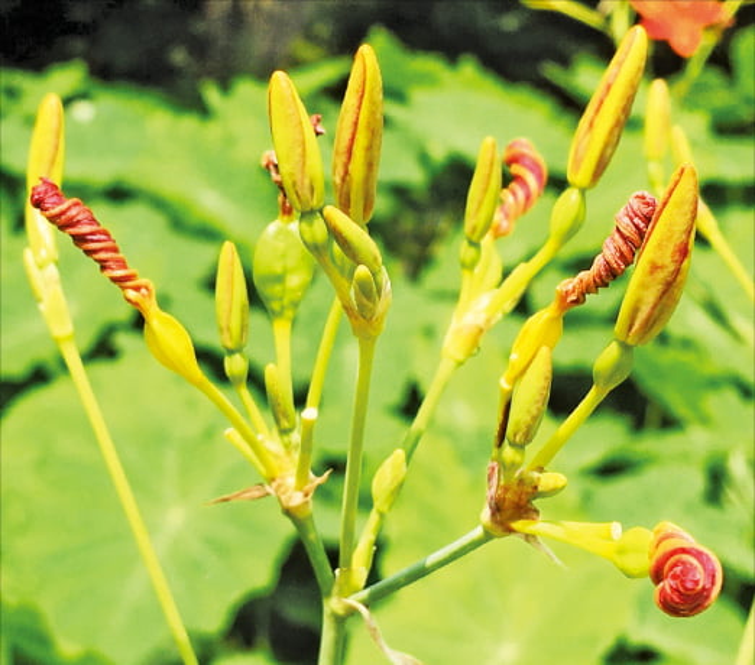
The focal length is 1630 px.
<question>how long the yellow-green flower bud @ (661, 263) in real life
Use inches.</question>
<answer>1 in</answer>
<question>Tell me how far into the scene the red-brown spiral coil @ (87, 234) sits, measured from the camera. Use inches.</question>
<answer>9 in</answer>
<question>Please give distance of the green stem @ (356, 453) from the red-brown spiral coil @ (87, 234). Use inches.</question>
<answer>2 in</answer>
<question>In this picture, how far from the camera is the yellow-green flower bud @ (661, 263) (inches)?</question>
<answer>8 in</answer>
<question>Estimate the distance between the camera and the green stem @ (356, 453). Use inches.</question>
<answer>9 in</answer>
